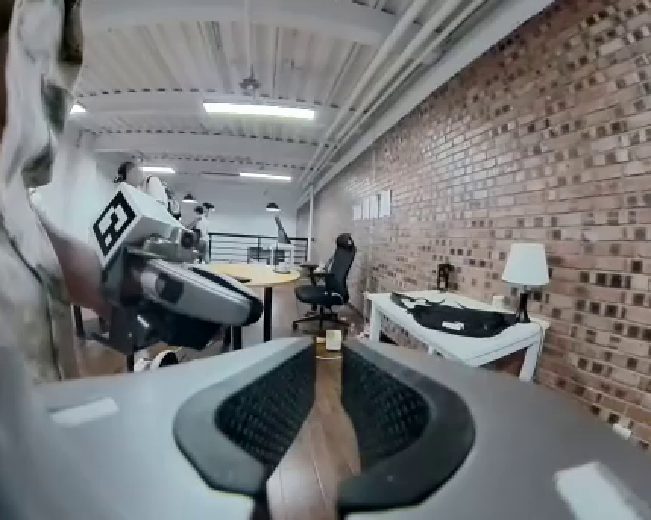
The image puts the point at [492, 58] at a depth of 894 mm.
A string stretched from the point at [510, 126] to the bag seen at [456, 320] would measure 1088 mm.
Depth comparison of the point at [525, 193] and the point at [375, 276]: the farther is the point at [375, 276].
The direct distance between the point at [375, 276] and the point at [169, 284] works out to 2601 mm.
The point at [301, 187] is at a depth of 5088 mm.
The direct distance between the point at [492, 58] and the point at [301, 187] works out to 4519 mm.
